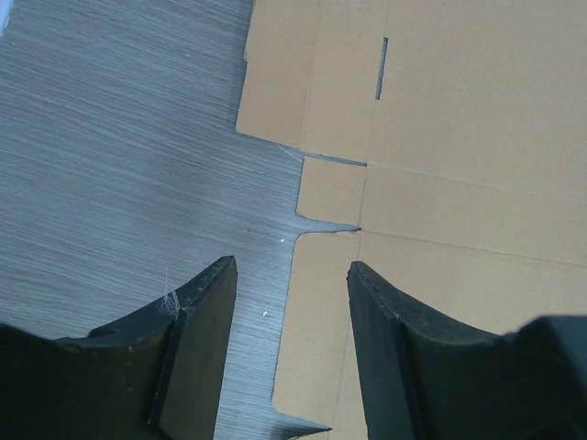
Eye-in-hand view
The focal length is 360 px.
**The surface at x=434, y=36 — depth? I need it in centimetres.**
The surface at x=434, y=36 lies at roughly 33.8 cm from the camera.

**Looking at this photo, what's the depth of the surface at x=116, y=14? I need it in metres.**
From the viewpoint of this photo, the surface at x=116, y=14 is 0.302 m away.

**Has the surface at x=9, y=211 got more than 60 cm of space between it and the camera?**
No.

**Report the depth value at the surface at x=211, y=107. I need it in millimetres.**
The distance between the lens and the surface at x=211, y=107 is 311 mm.

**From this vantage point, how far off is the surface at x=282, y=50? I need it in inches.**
The camera sees the surface at x=282, y=50 at a depth of 12.6 in.

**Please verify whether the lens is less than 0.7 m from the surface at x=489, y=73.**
Yes.

